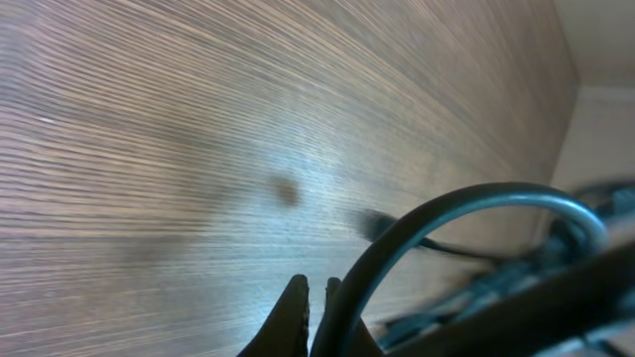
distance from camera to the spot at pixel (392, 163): 30.1 cm
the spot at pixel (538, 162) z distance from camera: 62.9 cm
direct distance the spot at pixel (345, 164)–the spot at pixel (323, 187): 2.8 cm
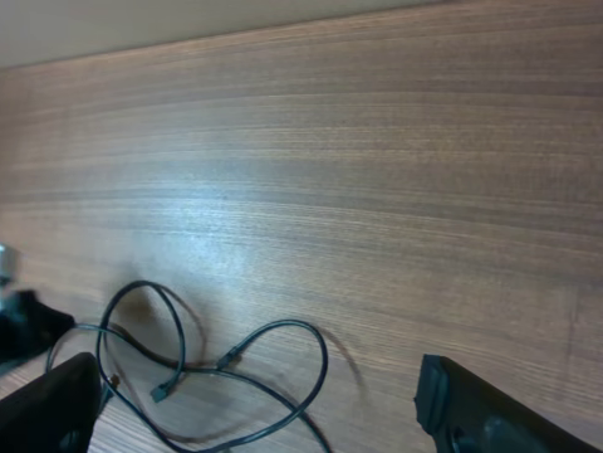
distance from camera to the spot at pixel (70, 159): 60.6 cm
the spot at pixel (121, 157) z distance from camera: 56.8 cm
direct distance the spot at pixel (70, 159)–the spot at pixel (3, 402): 64.1 cm
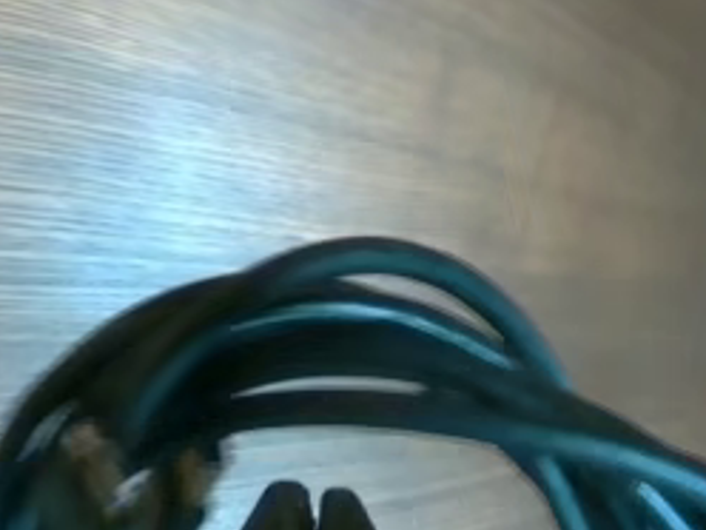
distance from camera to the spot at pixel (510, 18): 46.2 cm
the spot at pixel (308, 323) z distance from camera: 12.5 cm
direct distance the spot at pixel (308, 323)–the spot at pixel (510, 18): 37.2 cm
